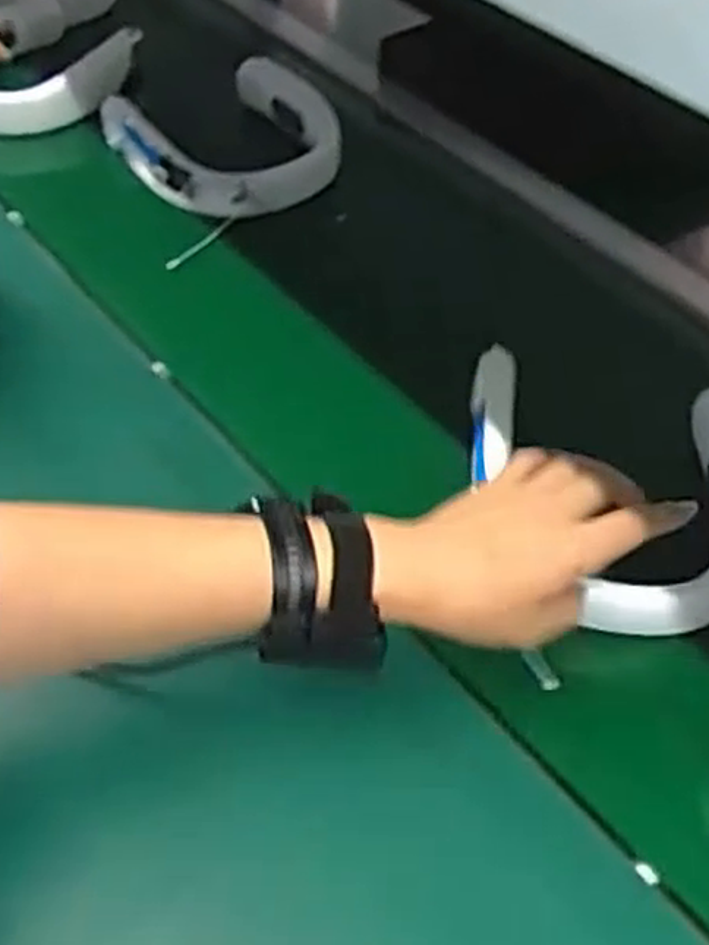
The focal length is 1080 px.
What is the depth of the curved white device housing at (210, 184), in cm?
102.1
